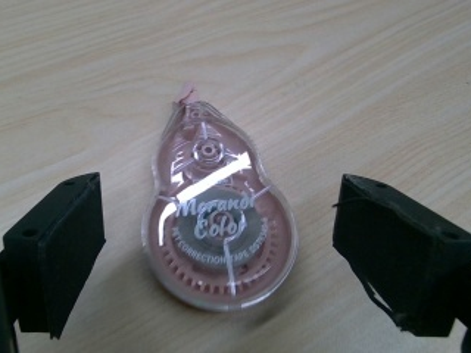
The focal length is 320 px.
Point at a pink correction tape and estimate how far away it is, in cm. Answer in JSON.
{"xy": [220, 234], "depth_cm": 10.3}
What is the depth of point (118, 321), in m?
0.10
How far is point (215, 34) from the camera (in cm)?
18.0
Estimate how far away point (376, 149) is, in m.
0.14
